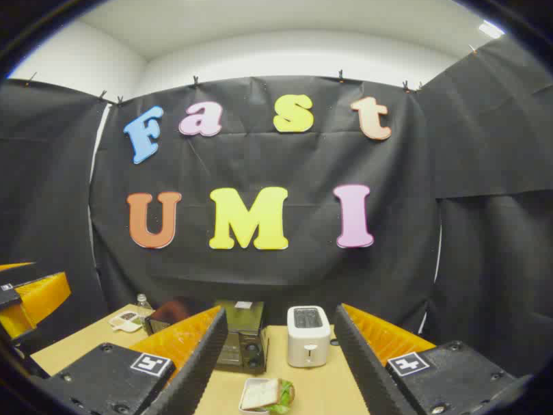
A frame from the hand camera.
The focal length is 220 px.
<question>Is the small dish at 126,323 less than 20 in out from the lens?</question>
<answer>No</answer>
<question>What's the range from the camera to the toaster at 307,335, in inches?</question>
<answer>Its depth is about 19.6 in.</answer>
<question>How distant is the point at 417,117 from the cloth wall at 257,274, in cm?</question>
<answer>My estimate is 129.9 cm.</answer>
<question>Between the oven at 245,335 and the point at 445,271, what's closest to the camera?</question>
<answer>The oven at 245,335.</answer>
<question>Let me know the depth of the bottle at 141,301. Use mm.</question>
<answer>564 mm.</answer>
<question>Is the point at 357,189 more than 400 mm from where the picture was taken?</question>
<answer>Yes</answer>
